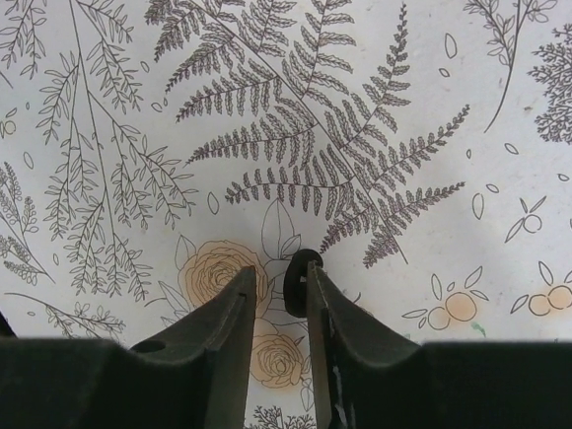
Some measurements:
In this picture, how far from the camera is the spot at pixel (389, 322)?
about 16 centimetres

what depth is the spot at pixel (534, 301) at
about 15 centimetres

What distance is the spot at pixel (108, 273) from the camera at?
about 18 centimetres

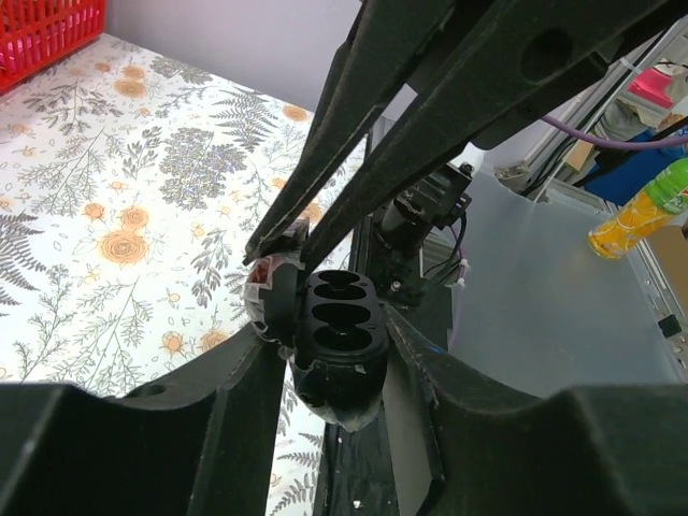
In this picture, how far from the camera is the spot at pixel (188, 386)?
about 8 centimetres

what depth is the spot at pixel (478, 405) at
about 7 centimetres

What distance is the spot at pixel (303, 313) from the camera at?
about 11 centimetres

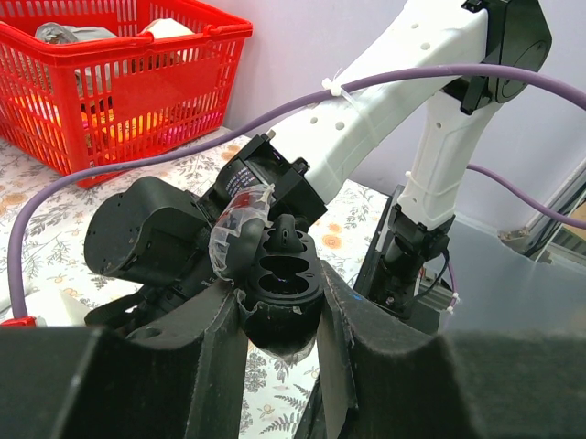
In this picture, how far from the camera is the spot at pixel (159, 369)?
about 5 centimetres

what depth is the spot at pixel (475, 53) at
about 28 centimetres

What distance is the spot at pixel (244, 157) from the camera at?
about 29 centimetres

